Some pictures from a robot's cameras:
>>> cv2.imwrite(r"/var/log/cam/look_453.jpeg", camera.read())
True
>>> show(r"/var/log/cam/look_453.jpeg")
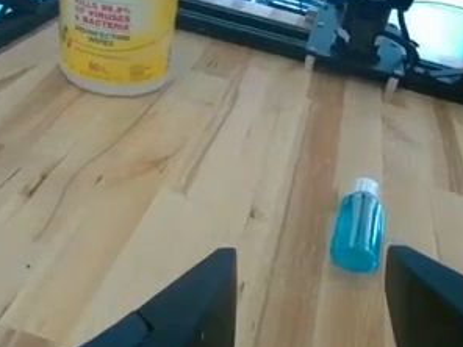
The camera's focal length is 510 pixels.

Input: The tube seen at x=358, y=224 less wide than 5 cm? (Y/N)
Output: Y
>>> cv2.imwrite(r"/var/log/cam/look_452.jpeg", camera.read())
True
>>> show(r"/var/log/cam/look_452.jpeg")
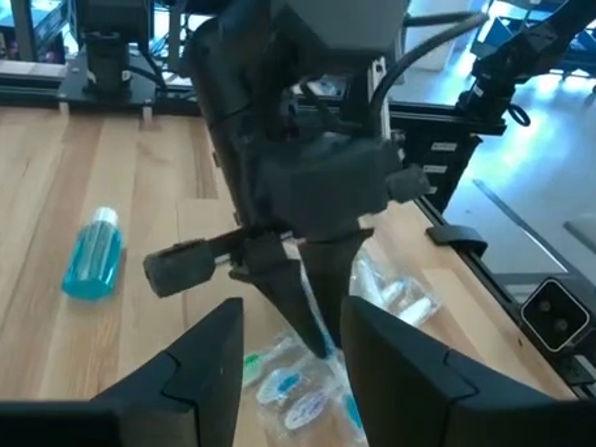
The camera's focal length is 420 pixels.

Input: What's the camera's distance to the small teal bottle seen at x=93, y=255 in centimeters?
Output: 32.3 cm
